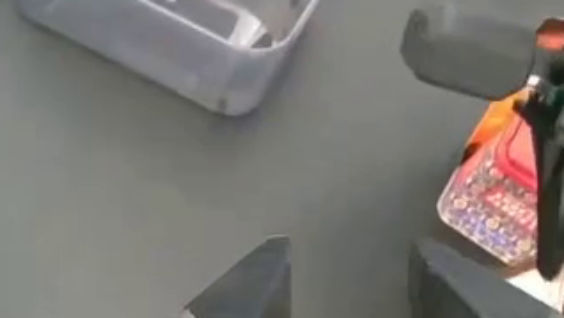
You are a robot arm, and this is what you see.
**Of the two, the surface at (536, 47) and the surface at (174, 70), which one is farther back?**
the surface at (174, 70)

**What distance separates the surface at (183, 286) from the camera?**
31.8 cm

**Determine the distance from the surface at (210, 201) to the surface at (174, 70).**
8.0 cm

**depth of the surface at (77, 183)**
33.2 cm

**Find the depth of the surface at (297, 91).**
39.0 cm

